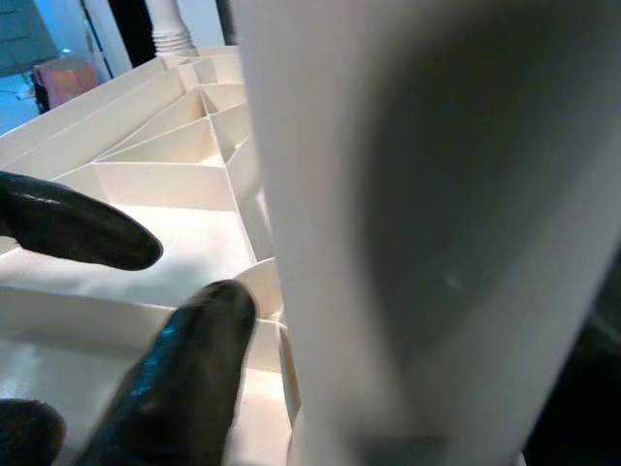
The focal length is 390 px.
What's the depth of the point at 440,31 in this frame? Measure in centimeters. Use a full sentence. The range from the camera to the point at 440,31 is 3.0 centimeters.
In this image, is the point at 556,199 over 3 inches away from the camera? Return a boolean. False
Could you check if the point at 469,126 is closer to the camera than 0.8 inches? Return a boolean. False
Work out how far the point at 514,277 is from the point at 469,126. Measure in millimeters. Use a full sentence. The 3D distance between the point at 514,277 and the point at 469,126 comes to 16 millimeters.
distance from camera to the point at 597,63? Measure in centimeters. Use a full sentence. The point at 597,63 appears at a camera distance of 3.1 centimeters.
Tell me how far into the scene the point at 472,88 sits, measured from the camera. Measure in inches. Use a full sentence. In this image, the depth of the point at 472,88 is roughly 1.2 inches.
